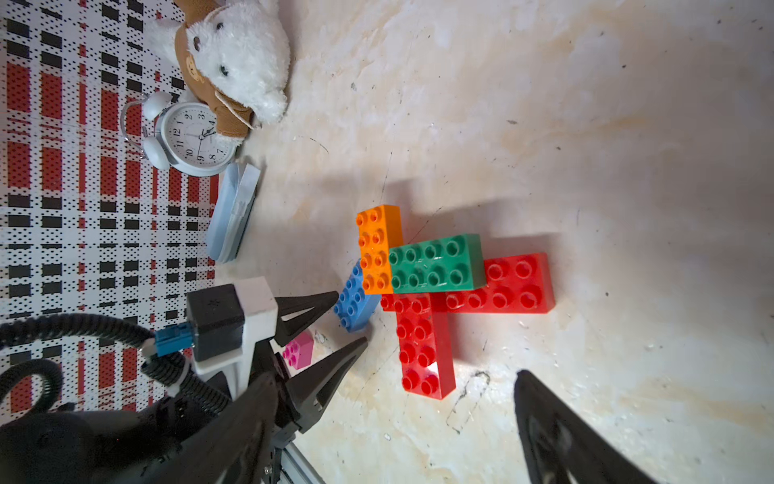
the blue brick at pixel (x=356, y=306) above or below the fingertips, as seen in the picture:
above
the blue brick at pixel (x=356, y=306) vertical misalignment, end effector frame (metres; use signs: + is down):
+0.079
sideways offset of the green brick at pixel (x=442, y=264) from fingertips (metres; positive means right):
+0.032
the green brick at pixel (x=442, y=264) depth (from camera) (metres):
0.172
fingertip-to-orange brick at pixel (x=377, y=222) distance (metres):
0.130
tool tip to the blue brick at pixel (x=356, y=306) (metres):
0.162
